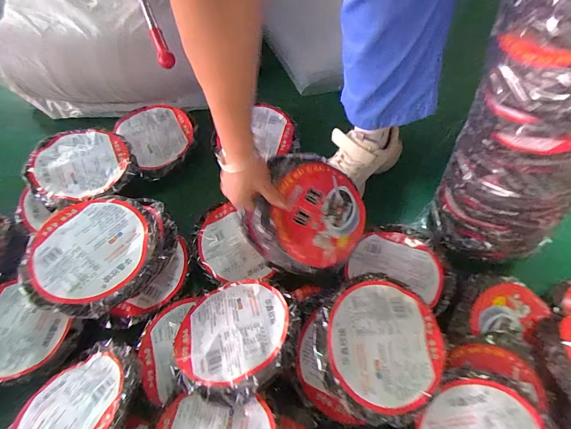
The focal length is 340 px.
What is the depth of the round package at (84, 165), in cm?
61.3
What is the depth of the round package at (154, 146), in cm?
66.9
